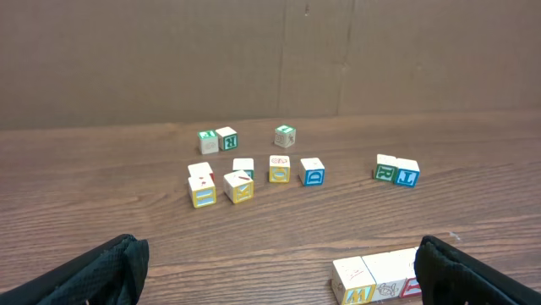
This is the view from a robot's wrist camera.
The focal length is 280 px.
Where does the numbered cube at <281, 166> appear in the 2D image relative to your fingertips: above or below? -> Above.
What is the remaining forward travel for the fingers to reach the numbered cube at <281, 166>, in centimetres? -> Approx. 29 cm.
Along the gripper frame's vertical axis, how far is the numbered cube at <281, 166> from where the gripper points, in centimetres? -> Down by 13 cm.
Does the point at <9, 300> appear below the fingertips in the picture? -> Yes.
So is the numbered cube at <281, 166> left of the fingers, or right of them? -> Right.
